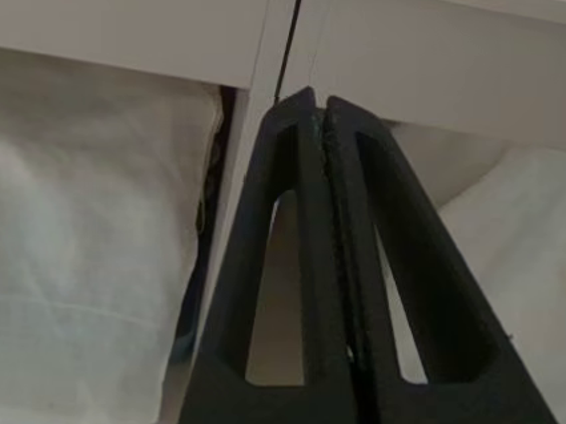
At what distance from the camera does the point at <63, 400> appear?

About 773 millimeters.

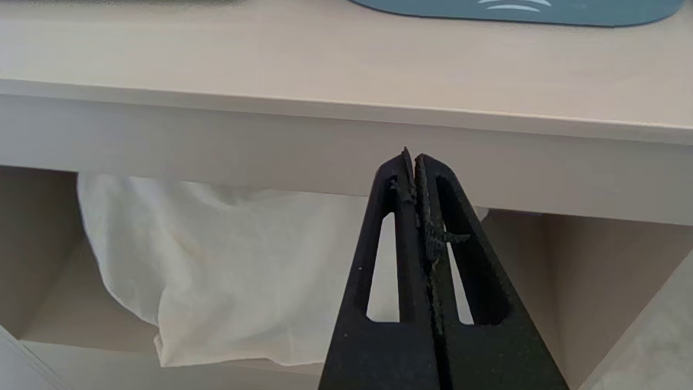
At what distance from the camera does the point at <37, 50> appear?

About 388 millimeters.

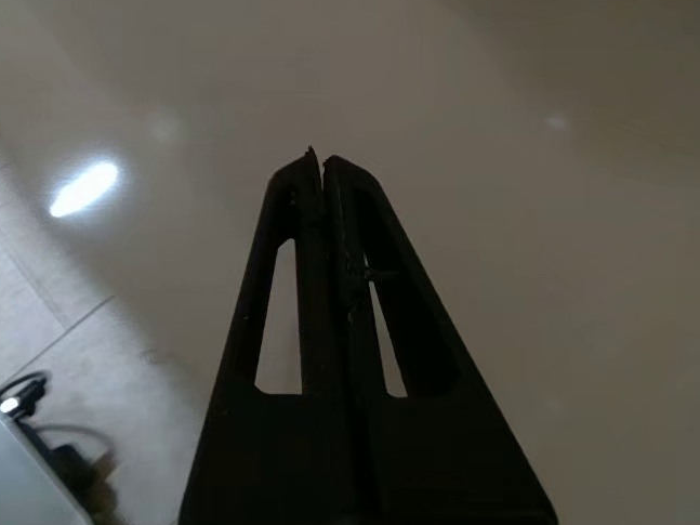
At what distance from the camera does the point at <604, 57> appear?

About 195 millimeters.

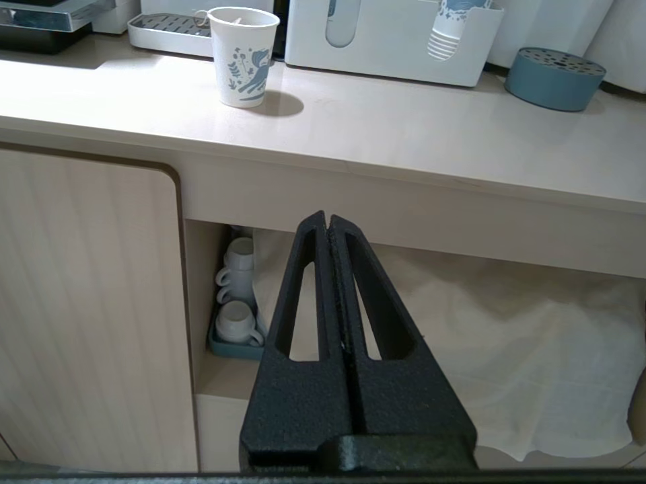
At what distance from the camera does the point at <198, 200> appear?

About 478 millimeters.

